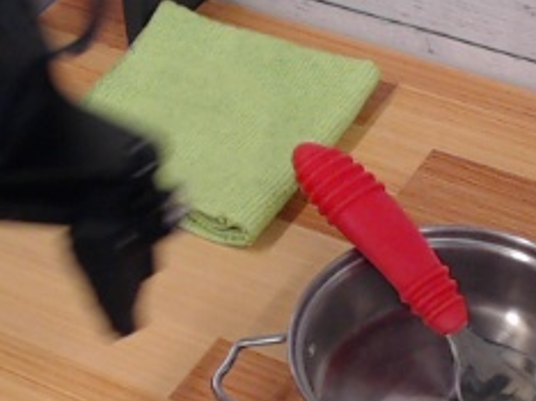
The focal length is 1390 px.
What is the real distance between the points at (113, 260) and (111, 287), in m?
0.014
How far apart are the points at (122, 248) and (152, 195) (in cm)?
1.5
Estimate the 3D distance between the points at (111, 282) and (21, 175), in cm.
3.9
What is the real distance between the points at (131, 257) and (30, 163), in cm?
3.6
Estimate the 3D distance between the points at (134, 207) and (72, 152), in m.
0.021
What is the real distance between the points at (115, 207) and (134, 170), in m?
0.015
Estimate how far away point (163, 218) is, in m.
0.346
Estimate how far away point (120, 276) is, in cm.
35.3
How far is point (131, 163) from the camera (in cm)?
32.9
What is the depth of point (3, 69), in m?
0.332
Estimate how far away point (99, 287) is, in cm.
36.0
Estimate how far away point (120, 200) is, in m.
0.341
